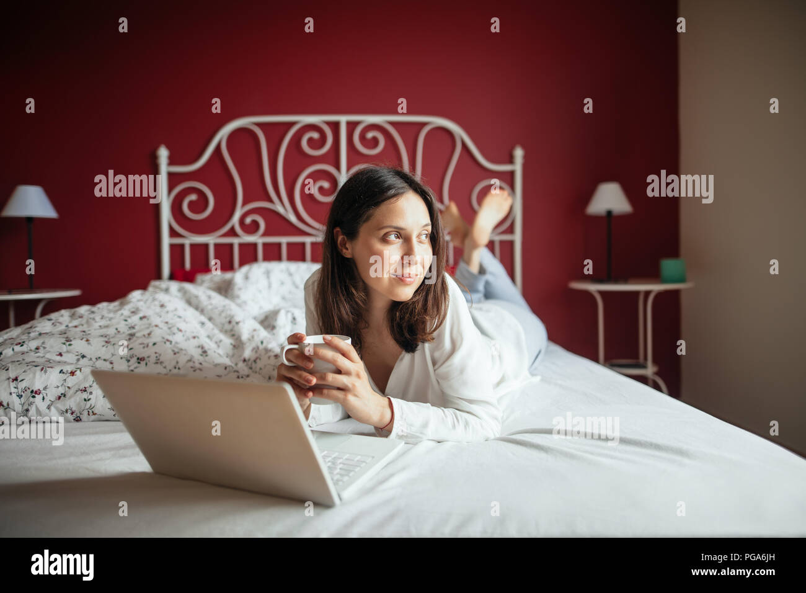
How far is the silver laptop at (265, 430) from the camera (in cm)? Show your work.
Endpoints: (99, 387), (401, 446)
Actual size ≈ 38.9 cm
Apparent size = √((401 − 99)² + (446 − 387)²) = 308 px
Focal length ≈ 500 px
Distance = focal length × actual size ÷ apparent size = 500 × 38.9 ÷ 308 = 63.1 cm
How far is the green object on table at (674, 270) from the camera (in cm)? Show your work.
Endpoints: (659, 270), (685, 270)
Actual size ≈ 12.2 cm
Apparent size = 685 − 659 = 26 px
Distance = focal length × actual size ÷ apparent size = 500 × 12.2 ÷ 26 = 234.6 cm
